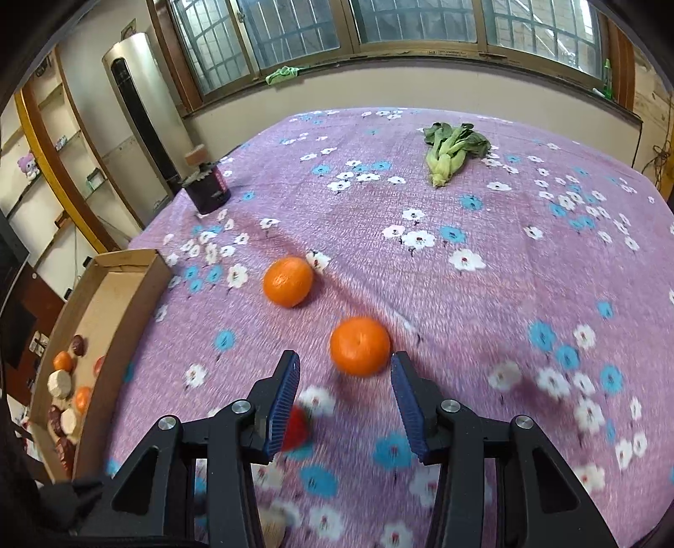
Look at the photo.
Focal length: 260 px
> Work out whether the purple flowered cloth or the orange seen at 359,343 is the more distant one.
Of the purple flowered cloth and the orange seen at 359,343, the one with the larger depth is the purple flowered cloth.
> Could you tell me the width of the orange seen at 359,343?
To fit around the orange seen at 359,343, the fingers should spread 3.3 cm.
